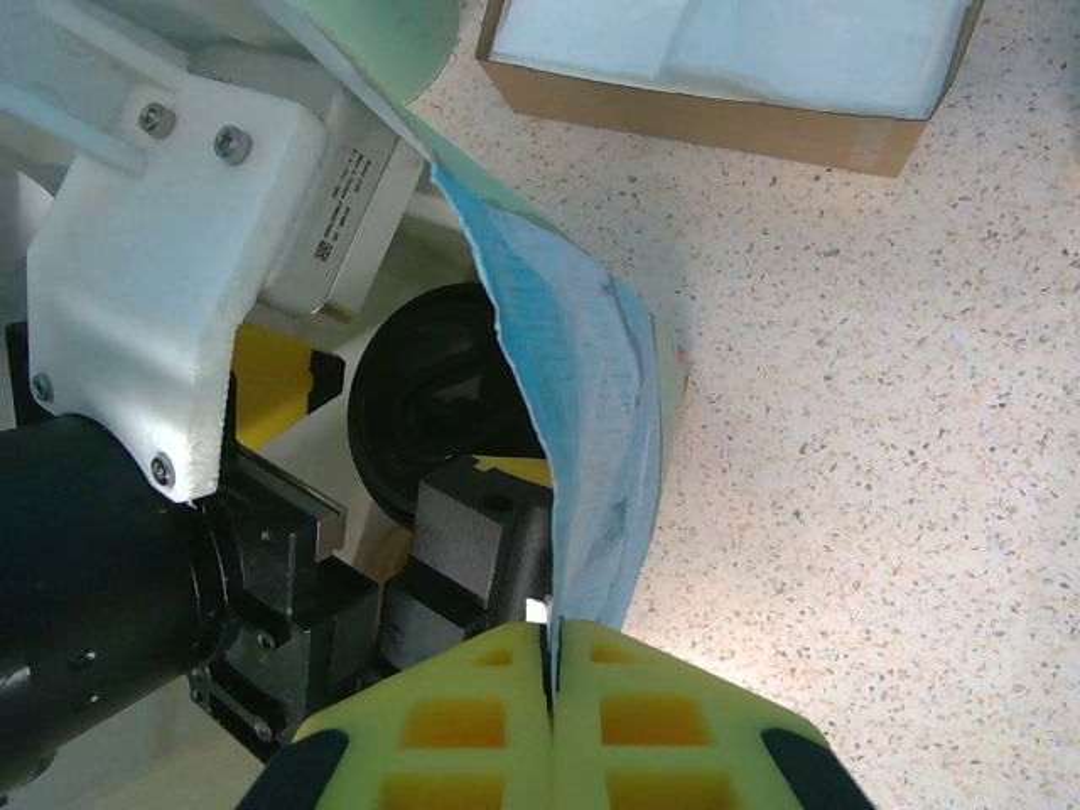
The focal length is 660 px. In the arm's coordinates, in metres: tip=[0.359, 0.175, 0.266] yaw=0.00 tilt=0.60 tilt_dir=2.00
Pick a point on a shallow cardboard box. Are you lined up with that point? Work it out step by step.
Shallow cardboard box: pixel (726, 110)
Going straight down, the gripper lands at: (690, 518)
Gap right in the image ≈ 0.025 m
Gap up in the image ≈ 0.185 m
Image right, in the arm's axes = (cos(yaw), sin(yaw)) = (cos(0.00), sin(0.00)) = (1.000, 0.000)
Image up, in the arm's axes = (-sin(yaw), cos(yaw)) = (0.000, 1.000)
Move = gap right × image right + gap up × image up = 0.025 × (1.000, 0.000) + 0.185 × (0.000, 1.000) = (0.025, 0.185) m
New position = tip + move = (0.359, 0.175) + (0.025, 0.185) = (0.384, 0.360) m
Length of the move = √(0.025² + 0.185²) = 0.187 m
Lined up (within 0.02 m)? 0.187 ≥ 0.02, so no
